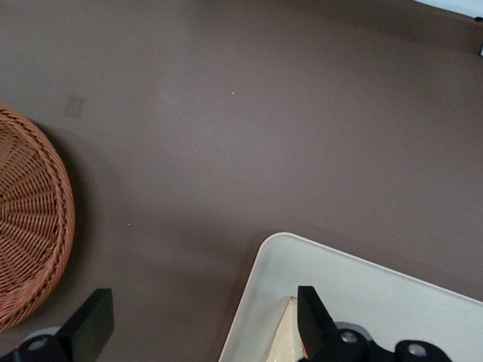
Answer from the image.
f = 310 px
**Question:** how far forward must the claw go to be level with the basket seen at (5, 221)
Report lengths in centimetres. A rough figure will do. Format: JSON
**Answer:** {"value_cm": 24}

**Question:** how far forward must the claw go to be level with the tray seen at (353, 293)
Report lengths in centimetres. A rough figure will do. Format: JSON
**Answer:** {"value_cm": 22}

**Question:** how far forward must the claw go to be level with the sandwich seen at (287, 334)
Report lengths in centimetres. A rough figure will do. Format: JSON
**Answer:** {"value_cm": 21}

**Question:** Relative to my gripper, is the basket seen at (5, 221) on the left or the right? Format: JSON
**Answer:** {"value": "left"}

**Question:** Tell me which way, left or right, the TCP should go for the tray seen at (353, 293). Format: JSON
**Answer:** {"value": "right"}

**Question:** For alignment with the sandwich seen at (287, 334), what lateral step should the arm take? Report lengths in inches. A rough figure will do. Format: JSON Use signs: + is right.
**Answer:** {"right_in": 4}

